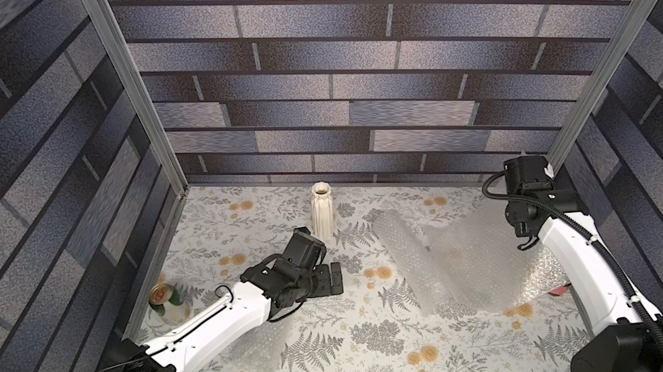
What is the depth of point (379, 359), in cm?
87.9
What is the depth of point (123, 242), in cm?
95.8
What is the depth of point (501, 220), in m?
1.149
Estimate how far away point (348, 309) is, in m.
0.963
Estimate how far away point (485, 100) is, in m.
1.048
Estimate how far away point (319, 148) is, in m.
1.169
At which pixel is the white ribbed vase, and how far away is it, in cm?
(323, 213), 101.4 cm
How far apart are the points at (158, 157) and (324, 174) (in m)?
0.516
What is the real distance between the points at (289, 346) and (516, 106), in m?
0.893
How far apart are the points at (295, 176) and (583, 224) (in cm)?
88.5
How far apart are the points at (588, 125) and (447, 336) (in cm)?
70.7
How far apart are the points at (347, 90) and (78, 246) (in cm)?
73.8
